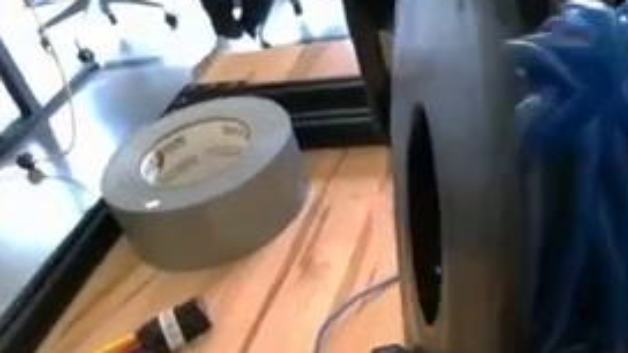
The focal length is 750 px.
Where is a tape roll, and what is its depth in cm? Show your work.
Pixel: (204, 174)
Opposite edges: (115, 215), (298, 151)
Apparent size = √((298 − 115)² + (215 − 151)²) = 194 px
Real size ≈ 12.6 cm
Distance from the camera = focal length × real size / apparent size = 750 × 12.6 / 194 = 48.7 cm
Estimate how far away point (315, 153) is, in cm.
57.2
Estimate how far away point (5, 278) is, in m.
2.07
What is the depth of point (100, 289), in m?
0.50
